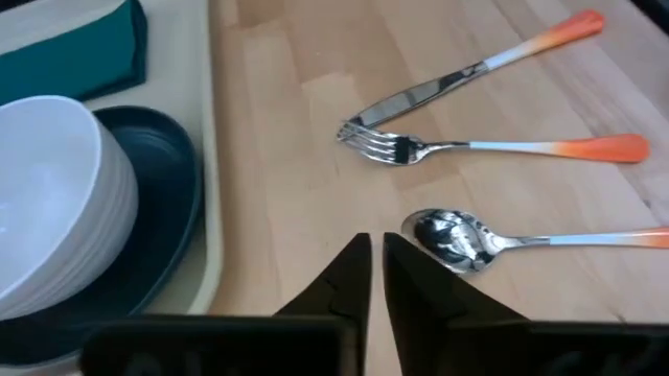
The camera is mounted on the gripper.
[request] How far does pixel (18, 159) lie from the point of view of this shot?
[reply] 0.247 metres
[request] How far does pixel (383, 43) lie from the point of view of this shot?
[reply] 0.306 metres
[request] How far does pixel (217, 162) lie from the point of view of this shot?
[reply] 0.277 metres
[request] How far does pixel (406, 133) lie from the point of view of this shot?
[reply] 0.261 metres
